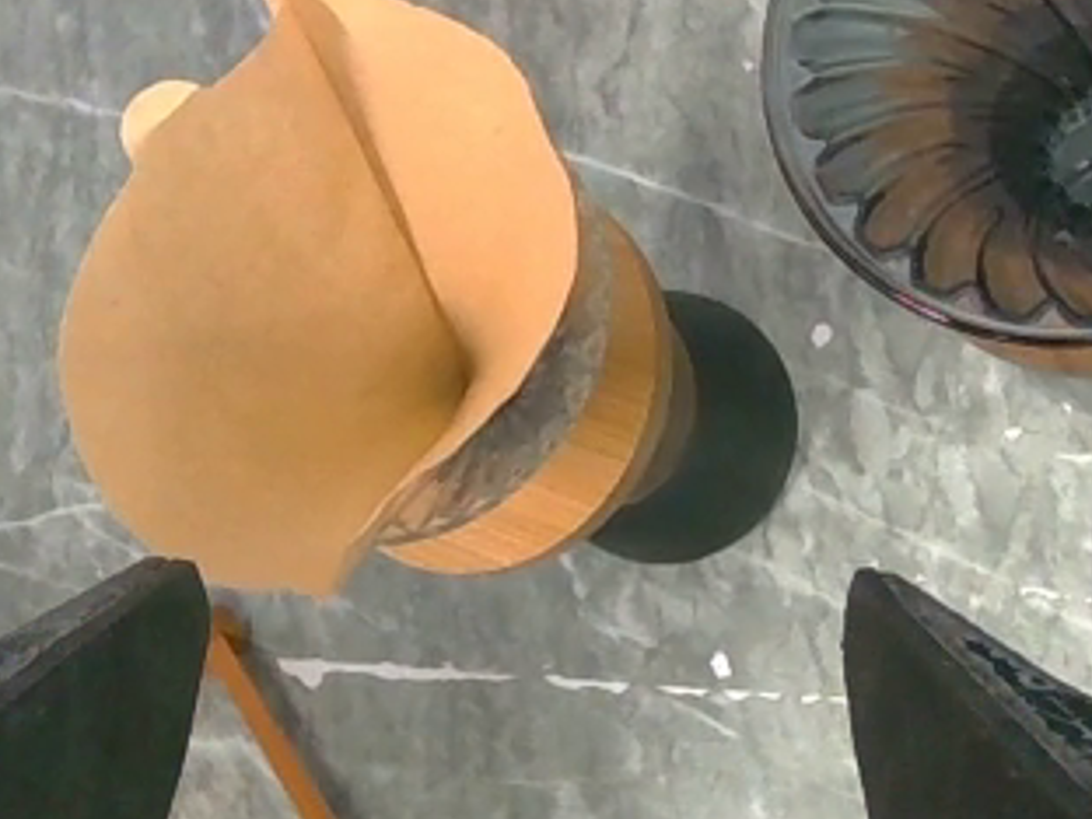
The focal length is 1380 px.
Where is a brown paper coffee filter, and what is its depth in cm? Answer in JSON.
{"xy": [271, 372], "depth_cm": 28.8}
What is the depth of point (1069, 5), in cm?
27.9
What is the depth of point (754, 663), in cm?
44.4
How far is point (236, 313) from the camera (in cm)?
28.0
